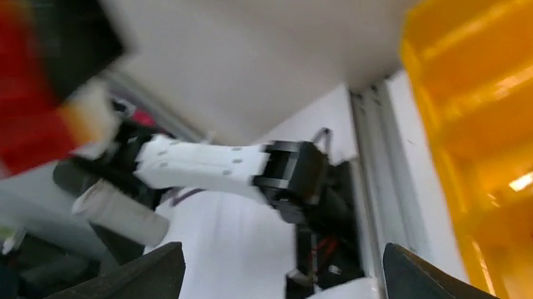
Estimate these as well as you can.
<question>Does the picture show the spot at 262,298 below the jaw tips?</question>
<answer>yes</answer>
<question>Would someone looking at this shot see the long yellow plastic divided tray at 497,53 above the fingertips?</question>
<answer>yes</answer>
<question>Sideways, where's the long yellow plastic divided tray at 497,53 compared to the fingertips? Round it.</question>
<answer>right: 0.25 metres</answer>
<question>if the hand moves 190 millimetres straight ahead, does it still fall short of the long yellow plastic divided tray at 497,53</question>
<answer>yes</answer>
